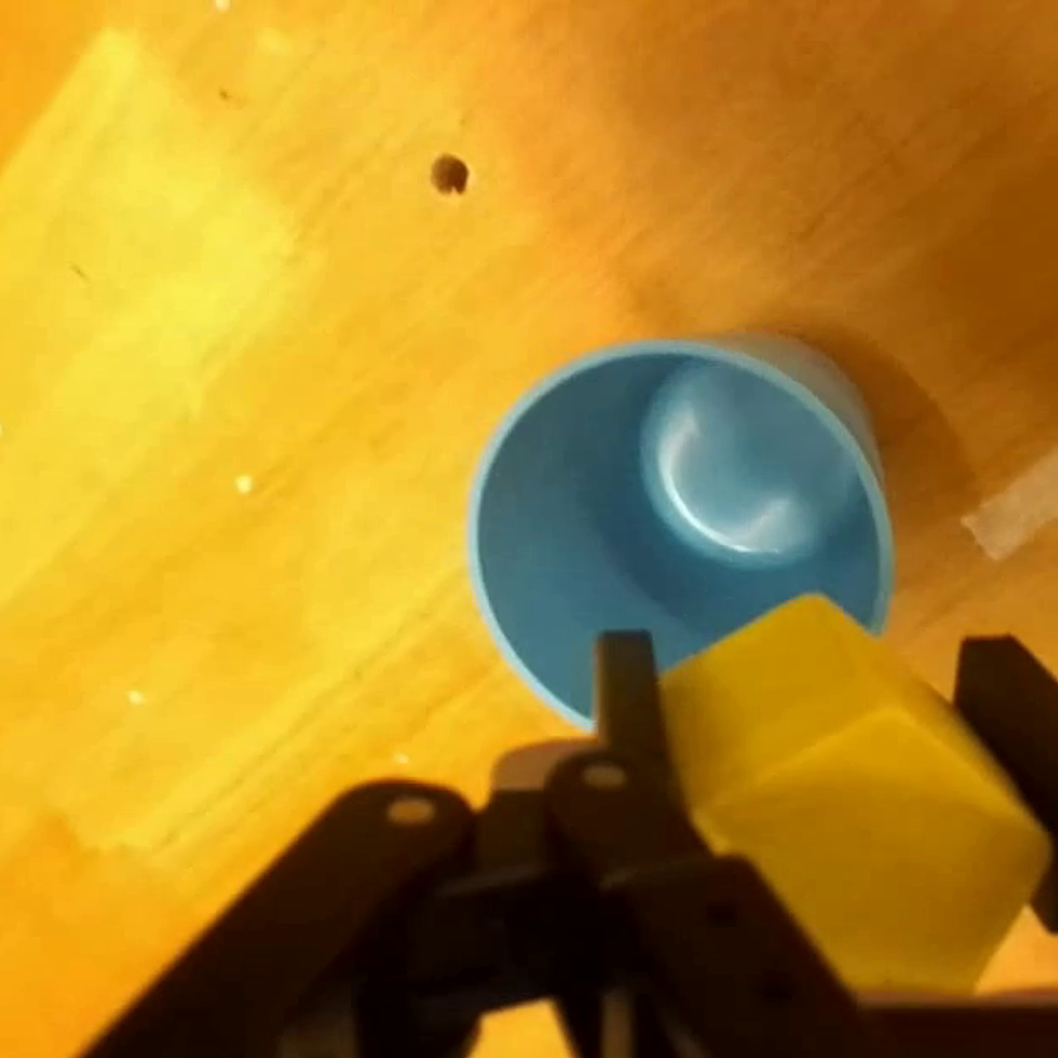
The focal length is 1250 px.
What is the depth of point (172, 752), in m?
0.379
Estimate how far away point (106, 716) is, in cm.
38.3
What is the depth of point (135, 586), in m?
0.362
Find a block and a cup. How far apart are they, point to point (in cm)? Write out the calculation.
Block: pixel (864, 803), depth ~ 13.8 cm
Cup: pixel (600, 511), depth ~ 27.4 cm
Difference across the image ~ 5.3 cm
Depth difference = 27.4 - 13.8 = 13.6 cm
Total distance = sqrt(difference across the image**2 + depth difference**2) = sqrt(5.3**2 + 13.6**2) = 14.6 cm
